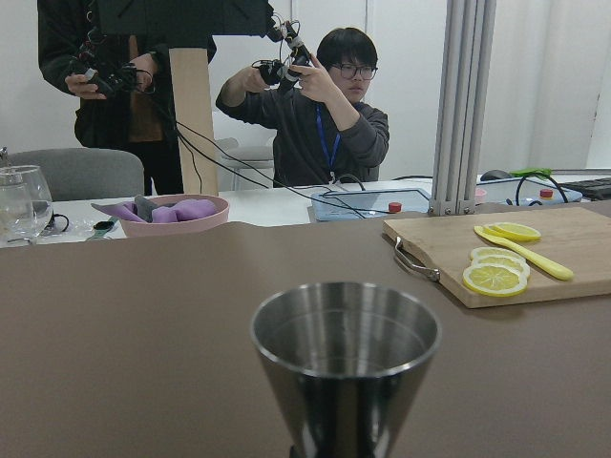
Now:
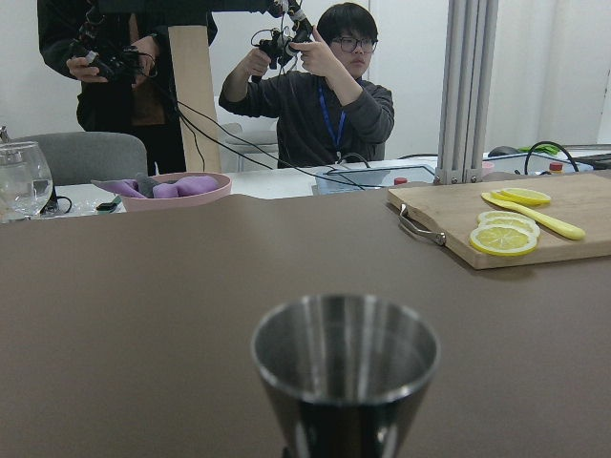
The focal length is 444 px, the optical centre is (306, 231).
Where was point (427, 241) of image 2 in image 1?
[421, 277]
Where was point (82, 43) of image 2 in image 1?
[82, 60]
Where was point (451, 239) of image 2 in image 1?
[444, 276]
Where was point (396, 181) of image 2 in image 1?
[391, 206]
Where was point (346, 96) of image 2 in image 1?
[343, 123]
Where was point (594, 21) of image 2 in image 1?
[584, 47]
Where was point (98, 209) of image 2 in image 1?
[95, 228]
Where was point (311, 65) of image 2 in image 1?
[310, 91]
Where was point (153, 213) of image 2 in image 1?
[152, 239]
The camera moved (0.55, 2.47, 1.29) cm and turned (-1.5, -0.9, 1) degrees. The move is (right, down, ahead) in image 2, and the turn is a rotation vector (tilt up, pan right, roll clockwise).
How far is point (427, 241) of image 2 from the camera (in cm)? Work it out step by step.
In image 1: (421, 277)
Lens distortion: small
With the camera's turn undone = (421, 277) rotated by (1.5, 0.9, -1) degrees = (429, 263)
Parallax in y = 263 − 241 = 22 px
Pixels from centre = 263 − 231 = 32 px
Depth = (focal length × move down − pixels from centre × move ahead) / parallax = (444 × 2.47 − 32 × 1.29) / 22 = (1096.68 − 41.28) / 22 = 1055.4 / 22 = 48.0 cm
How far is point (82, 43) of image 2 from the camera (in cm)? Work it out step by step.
In image 1: (82, 60)
Lens distortion: small
With the camera's turn undone = (82, 60) rotated by (1.5, 0.9, -1) degrees = (85, 52)
Parallax in y = 52 − 43 = 9 px, too small to triangulate
Depth by eye ≈ 125.3 cm
